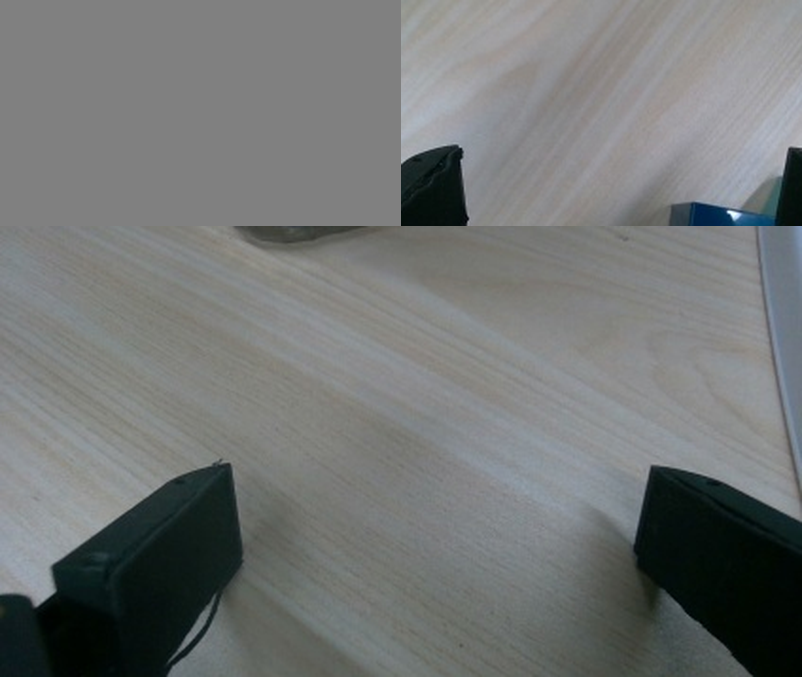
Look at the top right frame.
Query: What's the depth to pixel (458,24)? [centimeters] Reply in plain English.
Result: Seen from the camera, pixel (458,24) lies at a depth of 17.1 cm.
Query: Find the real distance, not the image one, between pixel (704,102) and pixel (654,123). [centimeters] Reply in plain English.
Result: The distance from pixel (704,102) to pixel (654,123) is 2.4 cm.
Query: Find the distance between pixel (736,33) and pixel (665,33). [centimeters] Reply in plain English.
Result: Taking depth into account, pixel (736,33) and pixel (665,33) are 3.2 cm apart.
